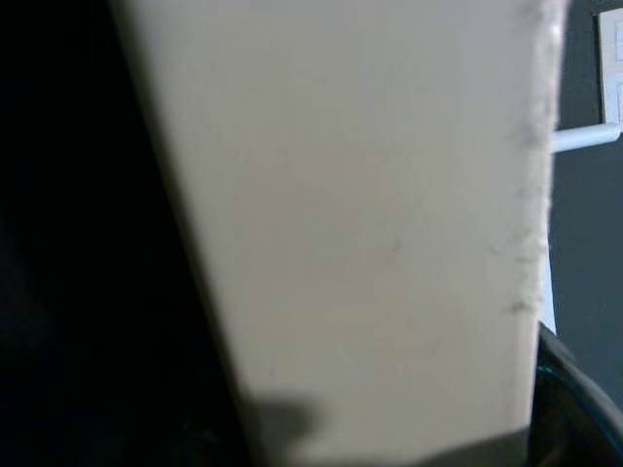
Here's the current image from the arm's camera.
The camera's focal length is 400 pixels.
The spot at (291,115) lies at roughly 5.0 centimeters from the camera.
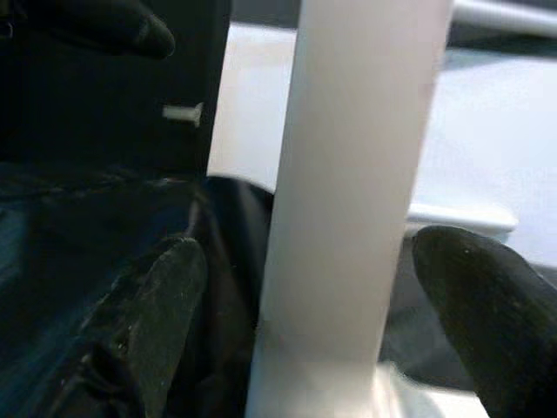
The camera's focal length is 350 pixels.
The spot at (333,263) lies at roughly 9.7 centimeters from the camera.
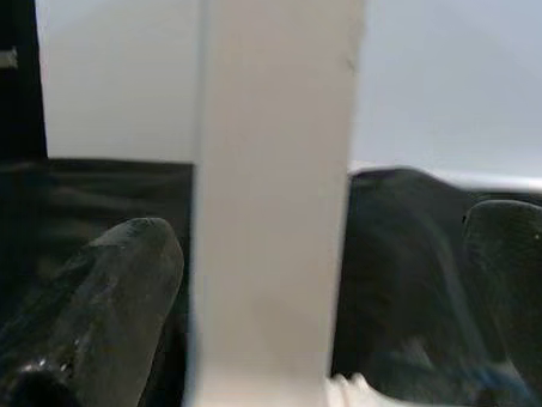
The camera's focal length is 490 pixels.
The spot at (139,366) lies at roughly 8.3 centimeters from the camera.
